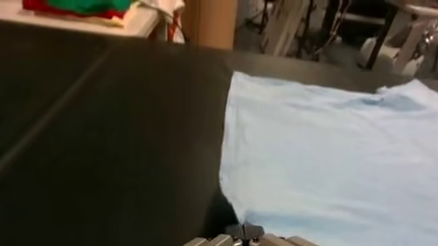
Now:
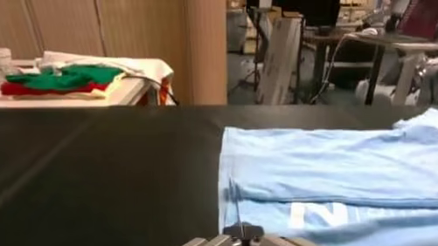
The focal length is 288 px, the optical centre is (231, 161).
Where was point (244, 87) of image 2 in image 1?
[250, 28]
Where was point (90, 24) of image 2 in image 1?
out of view
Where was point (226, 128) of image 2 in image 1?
[235, 72]
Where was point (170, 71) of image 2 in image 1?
[181, 3]
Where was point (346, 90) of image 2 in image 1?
[352, 46]
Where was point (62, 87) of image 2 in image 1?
[83, 10]
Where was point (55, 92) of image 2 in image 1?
[76, 15]
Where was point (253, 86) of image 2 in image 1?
[258, 28]
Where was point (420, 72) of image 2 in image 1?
[427, 39]
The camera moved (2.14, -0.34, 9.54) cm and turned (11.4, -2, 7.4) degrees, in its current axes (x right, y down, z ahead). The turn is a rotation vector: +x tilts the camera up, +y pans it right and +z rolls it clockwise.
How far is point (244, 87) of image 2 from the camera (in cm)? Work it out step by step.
Same point in image 1: (250, 28)
Lens distortion: small
With the camera's turn undone = (250, 28) rotated by (-11.4, 2, -7.4) degrees = (246, 90)
Disparity in y = 90 − 87 = 3 px, too small to triangulate
Estimated depth ≈ 375.8 cm
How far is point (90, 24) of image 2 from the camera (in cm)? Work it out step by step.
Same point in image 1: out of view, so can't triangulate
Estimated depth ≈ 154.9 cm
